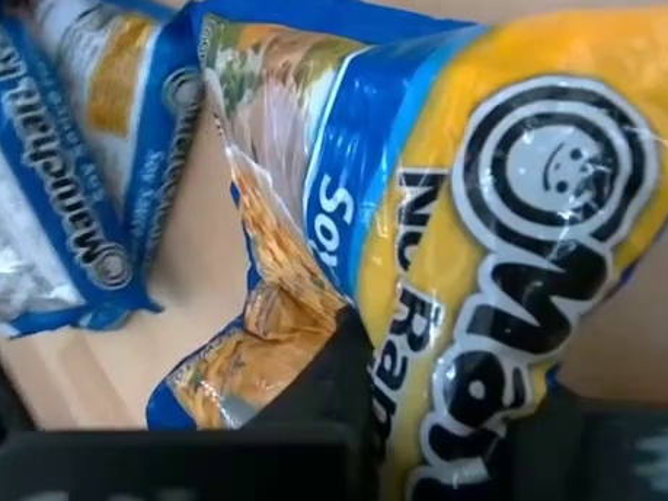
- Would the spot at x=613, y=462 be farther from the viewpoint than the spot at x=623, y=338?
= No.
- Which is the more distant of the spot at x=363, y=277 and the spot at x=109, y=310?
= spot at x=109, y=310
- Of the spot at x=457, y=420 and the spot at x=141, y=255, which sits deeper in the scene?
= spot at x=141, y=255
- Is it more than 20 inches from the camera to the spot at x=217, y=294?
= No.
